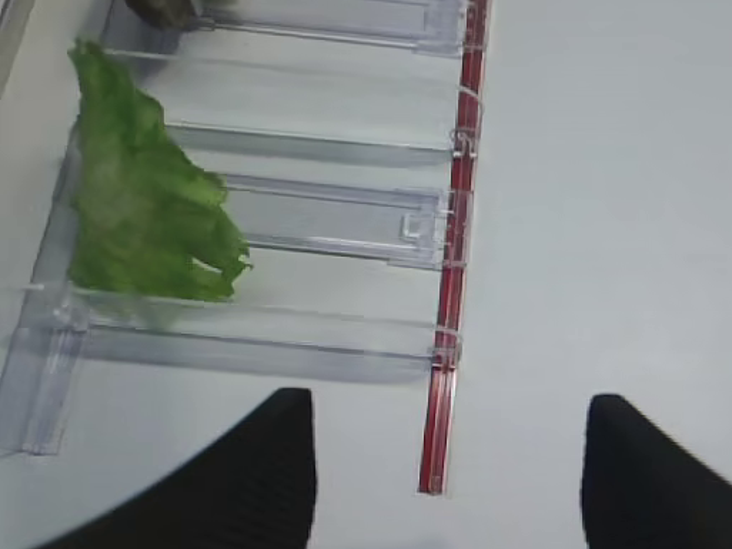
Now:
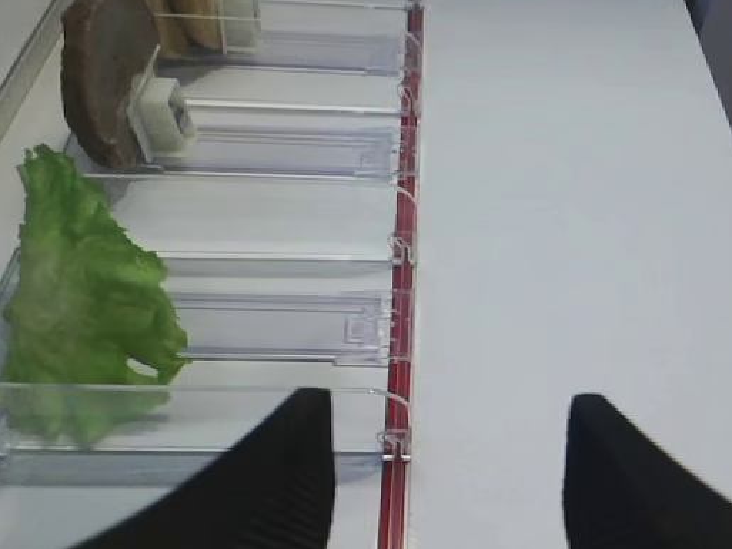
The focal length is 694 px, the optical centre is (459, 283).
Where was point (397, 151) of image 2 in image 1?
[465, 16]
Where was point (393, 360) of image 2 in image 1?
[446, 264]
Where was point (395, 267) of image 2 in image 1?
[455, 159]
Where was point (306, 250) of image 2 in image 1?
[364, 132]
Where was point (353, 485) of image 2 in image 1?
[402, 386]
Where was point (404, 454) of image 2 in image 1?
[452, 364]
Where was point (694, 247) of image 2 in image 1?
out of view
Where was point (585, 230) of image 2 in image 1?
[662, 128]
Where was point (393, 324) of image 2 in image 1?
[449, 227]
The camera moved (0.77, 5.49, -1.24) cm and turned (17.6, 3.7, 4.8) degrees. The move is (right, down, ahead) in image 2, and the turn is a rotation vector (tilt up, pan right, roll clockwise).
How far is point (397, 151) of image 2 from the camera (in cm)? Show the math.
Same point in image 1: (465, 16)
Lens distortion: small
Without the rotation = (465, 16) rotated by (-17.6, -3.7, -4.8) degrees = (409, 243)
Parallax in y = 243 − 151 = 92 px
Pixels from centre = 243 − 283 = -40 px
Depth = (focal length × move down − pixels from centre × move ahead) ÷ parallax = (694 × 5.49 − (-40) × (-1.24)) ÷ 92 = (3810.06 − 49.6) ÷ 92 = 3760.46 ÷ 92 = 40.9 cm
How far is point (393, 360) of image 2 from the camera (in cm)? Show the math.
Same point in image 1: (446, 264)
Lens distortion: small
Without the rotation = (446, 264) rotated by (-17.6, -3.7, -4.8) degrees = (407, 486)
Parallax in y = 486 − 360 = 126 px
Pixels from centre = 486 − 283 = 203 px
Depth = (focal length × move down − pixels from centre × move ahead) ÷ parallax = (694 × 5.49 − 203 × (-1.24)) ÷ 126 = (3810.06 − (-251.72)) ÷ 126 = 4061.78 ÷ 126 = 32.2 cm
